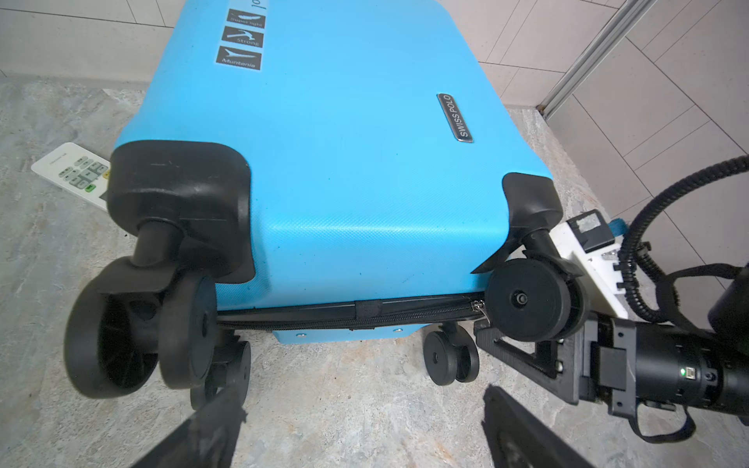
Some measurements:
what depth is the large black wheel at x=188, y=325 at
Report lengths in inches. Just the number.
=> 4.8
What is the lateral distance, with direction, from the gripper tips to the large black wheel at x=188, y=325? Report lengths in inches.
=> left by 3.1
